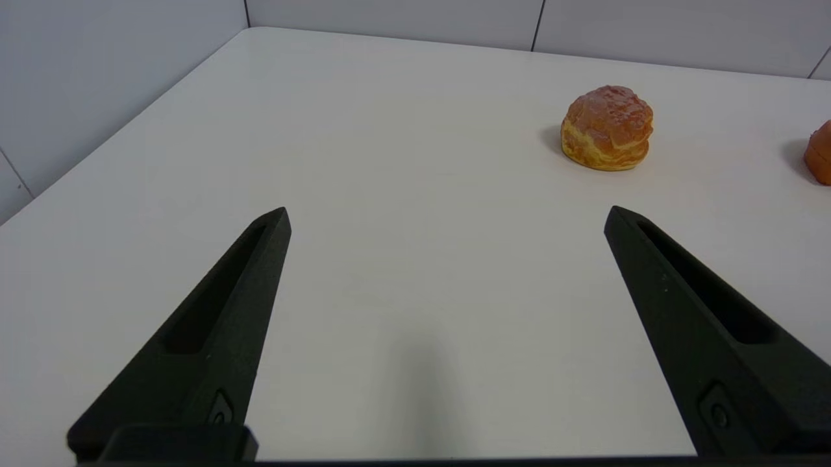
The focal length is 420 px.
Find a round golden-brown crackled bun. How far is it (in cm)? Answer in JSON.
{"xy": [607, 122], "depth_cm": 33.7}
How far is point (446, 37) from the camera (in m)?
0.59
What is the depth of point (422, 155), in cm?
35.4
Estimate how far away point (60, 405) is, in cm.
17.8
